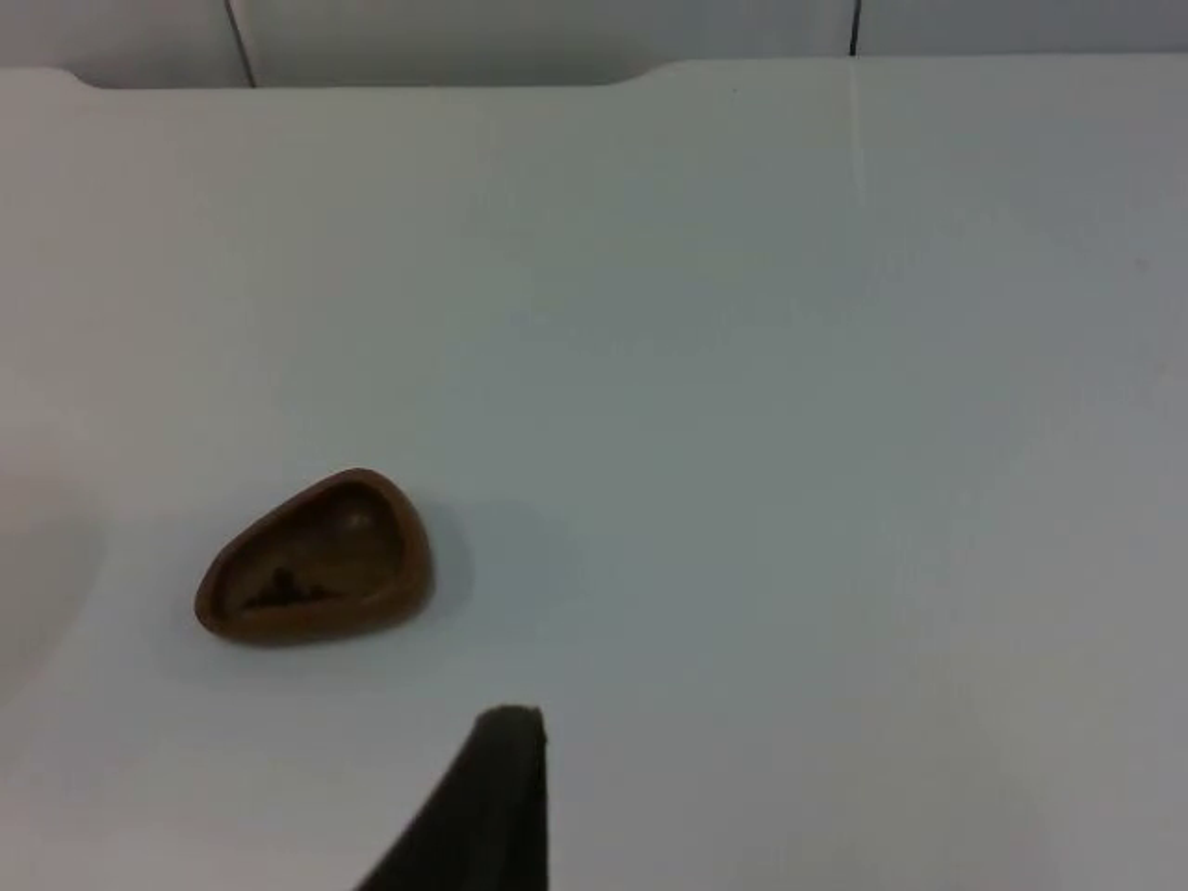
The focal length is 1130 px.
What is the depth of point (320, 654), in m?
0.455
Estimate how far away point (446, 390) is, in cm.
54.8
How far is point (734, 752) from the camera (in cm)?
41.5
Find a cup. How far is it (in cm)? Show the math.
Location: (316, 557)
Edges: (197, 591), (426, 534)
Size in pixels = sqrt((426 - 197)^2 + (591 - 534)^2) = 236 px
Real size: about 9.3 cm
Depth = focal length * real size / size in pixels = 1130 * 9.3 / 236 = 44.5 cm
